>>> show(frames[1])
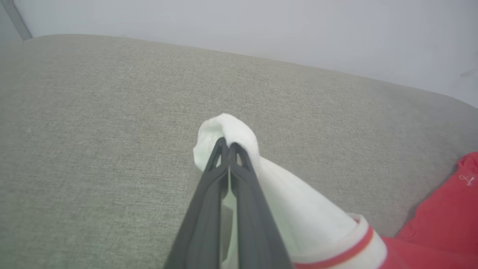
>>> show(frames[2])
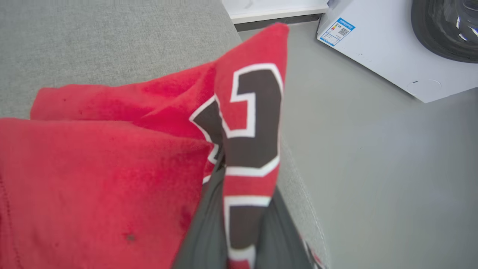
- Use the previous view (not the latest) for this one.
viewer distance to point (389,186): 7.4 inches
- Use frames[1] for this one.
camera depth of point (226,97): 9.6 inches
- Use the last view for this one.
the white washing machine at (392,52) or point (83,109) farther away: the white washing machine at (392,52)
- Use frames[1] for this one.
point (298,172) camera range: 7.1 inches
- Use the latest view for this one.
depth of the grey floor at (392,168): 26.4 inches
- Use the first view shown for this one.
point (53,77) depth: 8.8 inches
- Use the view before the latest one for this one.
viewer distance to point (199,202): 2.5 inches
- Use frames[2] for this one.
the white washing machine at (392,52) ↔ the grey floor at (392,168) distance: 17.3 inches
